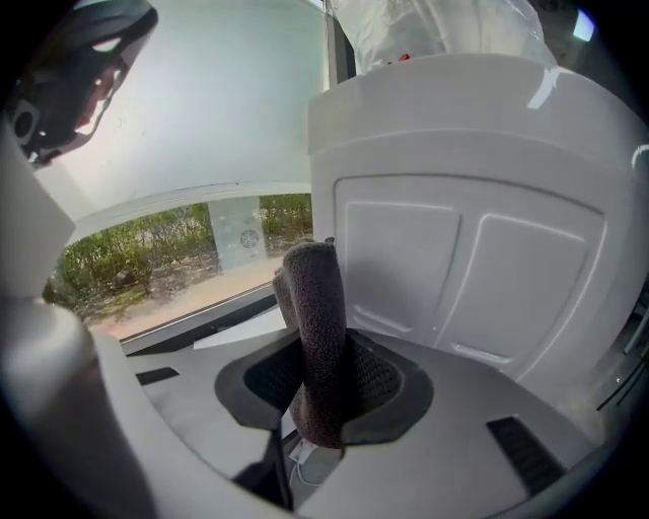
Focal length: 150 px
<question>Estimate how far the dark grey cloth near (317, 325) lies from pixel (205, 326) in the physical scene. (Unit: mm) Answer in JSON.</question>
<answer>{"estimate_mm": 491}</answer>
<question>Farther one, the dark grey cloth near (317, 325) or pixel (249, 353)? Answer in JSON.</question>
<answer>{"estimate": "dark grey cloth near (317, 325)"}</answer>
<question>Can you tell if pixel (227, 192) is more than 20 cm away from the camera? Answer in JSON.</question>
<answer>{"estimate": true}</answer>
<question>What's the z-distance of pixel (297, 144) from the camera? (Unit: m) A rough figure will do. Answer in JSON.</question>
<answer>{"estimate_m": 0.54}</answer>
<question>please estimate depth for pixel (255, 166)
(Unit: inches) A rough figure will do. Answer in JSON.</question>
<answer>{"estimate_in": 18}</answer>
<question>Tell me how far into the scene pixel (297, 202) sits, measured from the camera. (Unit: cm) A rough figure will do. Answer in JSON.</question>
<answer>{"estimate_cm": 66}</answer>
